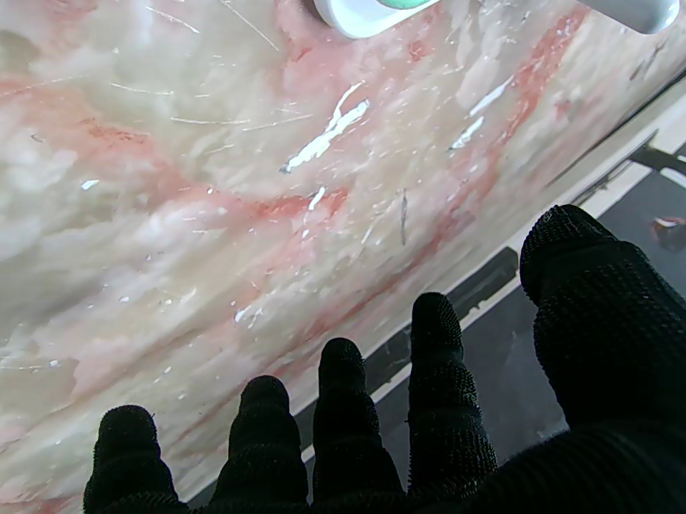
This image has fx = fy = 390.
**Check which of the surface at <167, 41> and the surface at <126, 383> is farther from the camera. Answer in a sentence.**
Checking the surface at <167, 41> against the surface at <126, 383>, the farther from the camera turns out to be the surface at <126, 383>.

**Estimate depth: the surface at <480, 370>. Report lengths in centimetres. Answer in a sentence.**
Seen from the camera, the surface at <480, 370> lies at a depth of 52.3 cm.

**Tell me how far it is between the surface at <338, 70> and the surface at <551, 129>. Report lengths in centimetres. Answer in a sentence.**
The direct distance between the surface at <338, 70> and the surface at <551, 129> works out to 37.2 cm.

**How far is the surface at <480, 370> from the surface at <310, 278>, in centimetres? Answer in a sentence.**
The surface at <310, 278> lies at a distance from the surface at <480, 370> of about 33.2 cm.

**For the log: distance between the surface at <126, 383> and the surface at <464, 242>, in centimetres? Answer in a sentence.**
In the real scene, the surface at <126, 383> and the surface at <464, 242> are separated by 44.2 cm, point to point.

